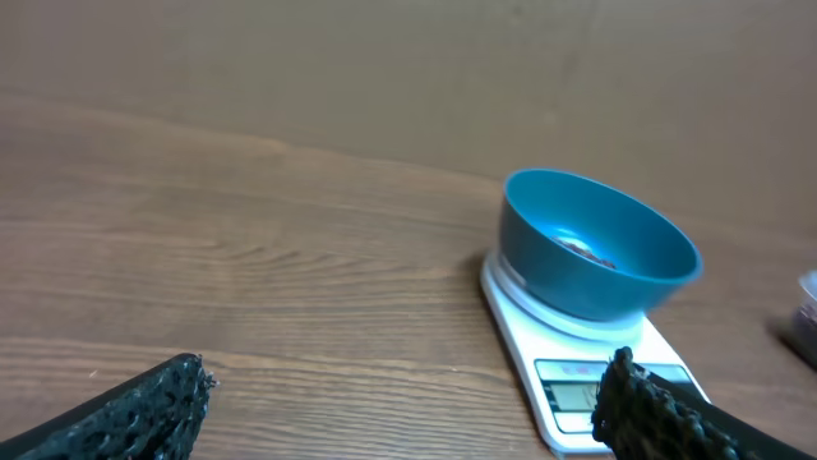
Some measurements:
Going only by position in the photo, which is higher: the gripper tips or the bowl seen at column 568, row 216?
The bowl seen at column 568, row 216.
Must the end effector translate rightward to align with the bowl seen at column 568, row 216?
Yes.
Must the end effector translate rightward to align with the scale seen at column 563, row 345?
Yes.
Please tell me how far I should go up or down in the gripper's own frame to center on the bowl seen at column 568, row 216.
Down 104 millimeters.
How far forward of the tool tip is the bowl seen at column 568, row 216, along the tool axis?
325 millimeters.
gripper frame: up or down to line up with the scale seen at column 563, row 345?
Down.
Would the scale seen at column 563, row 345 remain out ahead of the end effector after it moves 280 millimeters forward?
No.
